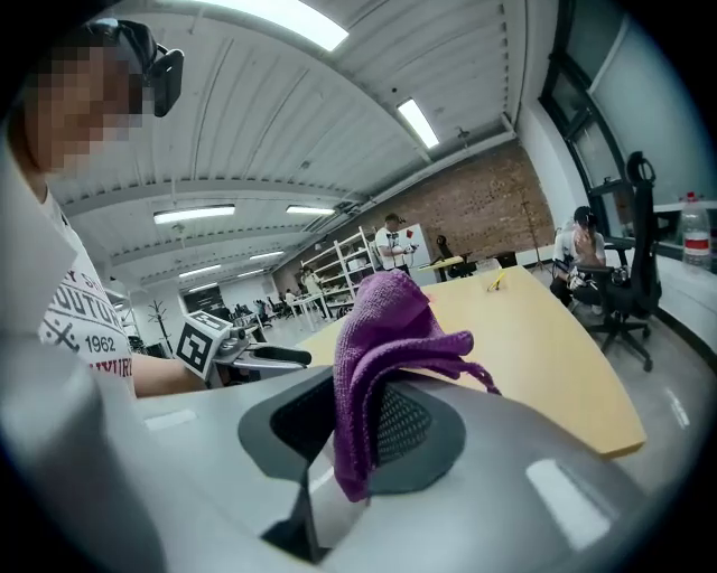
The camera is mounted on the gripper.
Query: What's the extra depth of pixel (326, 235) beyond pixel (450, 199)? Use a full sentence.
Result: The distance from the camera to pixel (326, 235) exceeds that to pixel (450, 199) by 2.44 m.
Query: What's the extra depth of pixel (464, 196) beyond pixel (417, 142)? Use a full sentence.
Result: The distance from the camera to pixel (464, 196) exceeds that to pixel (417, 142) by 0.74 m.
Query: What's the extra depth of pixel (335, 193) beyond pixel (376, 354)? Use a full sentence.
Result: The distance from the camera to pixel (335, 193) exceeds that to pixel (376, 354) by 3.64 m.
